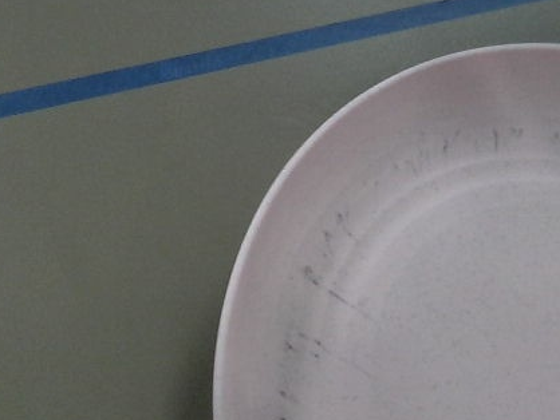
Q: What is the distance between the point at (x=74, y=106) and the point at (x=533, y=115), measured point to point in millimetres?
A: 164 mm
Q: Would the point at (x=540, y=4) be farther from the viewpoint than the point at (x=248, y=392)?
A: Yes
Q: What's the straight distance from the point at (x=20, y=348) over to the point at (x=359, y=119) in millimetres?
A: 128 mm
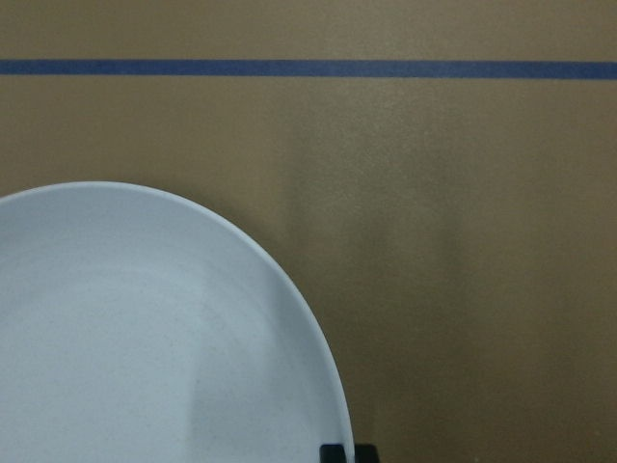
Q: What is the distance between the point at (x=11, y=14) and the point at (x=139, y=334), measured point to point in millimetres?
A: 210 mm
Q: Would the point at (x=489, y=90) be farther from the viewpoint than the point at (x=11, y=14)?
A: No
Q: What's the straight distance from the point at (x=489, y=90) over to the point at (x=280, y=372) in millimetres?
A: 163 mm
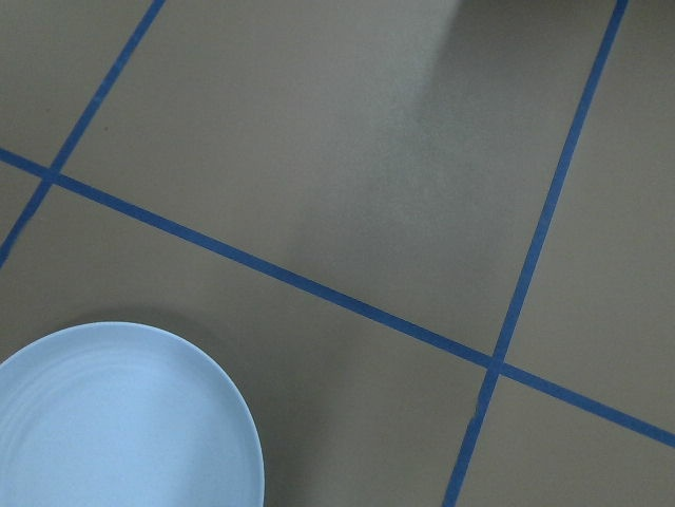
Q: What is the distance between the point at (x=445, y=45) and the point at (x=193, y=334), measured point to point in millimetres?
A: 343 mm
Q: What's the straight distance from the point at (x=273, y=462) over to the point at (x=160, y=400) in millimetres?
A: 98 mm
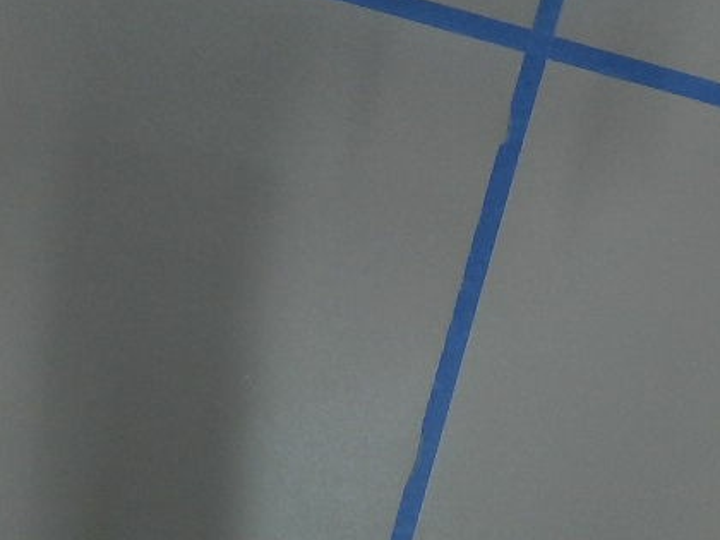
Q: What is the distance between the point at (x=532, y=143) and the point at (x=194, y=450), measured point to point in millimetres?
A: 203 mm
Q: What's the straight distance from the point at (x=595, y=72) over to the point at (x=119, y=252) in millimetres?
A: 222 mm
